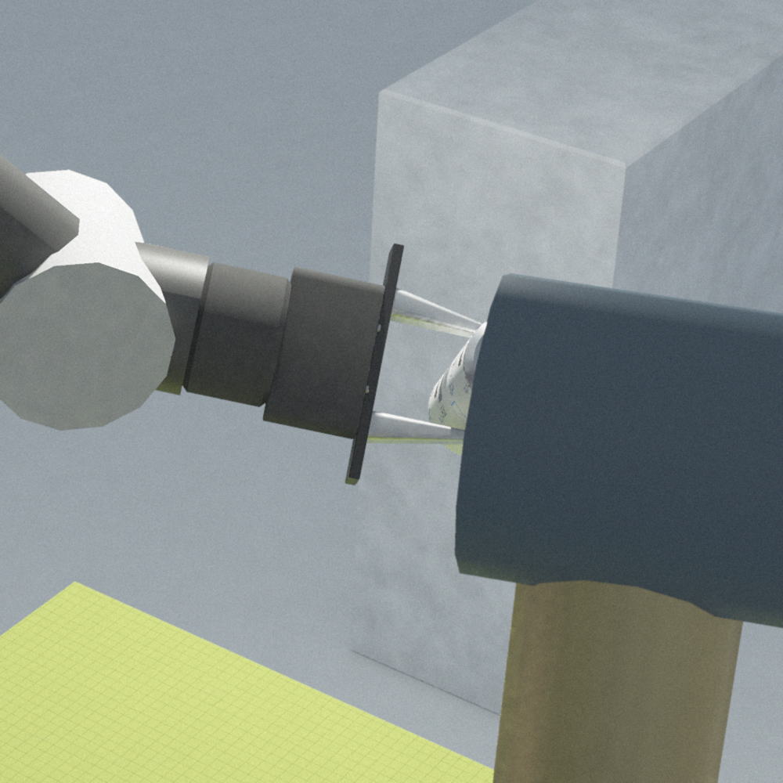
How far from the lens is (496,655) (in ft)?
9.361

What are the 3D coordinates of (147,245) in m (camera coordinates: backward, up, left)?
(-1.214, 0.077, 0.128)

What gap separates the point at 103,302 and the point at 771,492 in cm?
60.5

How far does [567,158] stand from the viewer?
249.0 centimetres

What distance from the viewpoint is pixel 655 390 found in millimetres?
630

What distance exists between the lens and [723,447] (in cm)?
62.5

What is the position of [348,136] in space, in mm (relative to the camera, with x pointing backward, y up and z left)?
(-4357, 480, 82)

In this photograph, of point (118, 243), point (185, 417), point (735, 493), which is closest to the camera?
point (735, 493)

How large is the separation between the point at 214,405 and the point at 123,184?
774 millimetres

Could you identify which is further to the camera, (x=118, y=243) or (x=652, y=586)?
(x=118, y=243)

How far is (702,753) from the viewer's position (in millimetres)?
681

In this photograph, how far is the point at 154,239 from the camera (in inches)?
155.81

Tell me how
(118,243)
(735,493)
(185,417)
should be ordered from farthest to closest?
(185,417), (118,243), (735,493)

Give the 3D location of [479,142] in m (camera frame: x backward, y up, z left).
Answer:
(-2.544, 0.274, -0.097)

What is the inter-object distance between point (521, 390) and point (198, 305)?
576 millimetres

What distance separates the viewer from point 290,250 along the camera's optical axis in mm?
3948

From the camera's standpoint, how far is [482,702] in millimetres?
2900

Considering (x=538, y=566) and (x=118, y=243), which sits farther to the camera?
(x=118, y=243)

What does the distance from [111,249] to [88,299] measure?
0.101ft

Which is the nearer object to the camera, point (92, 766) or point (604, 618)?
point (604, 618)

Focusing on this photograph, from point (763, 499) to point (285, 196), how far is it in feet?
11.599

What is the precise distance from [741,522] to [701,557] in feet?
0.051

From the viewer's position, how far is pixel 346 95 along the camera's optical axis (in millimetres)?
4520
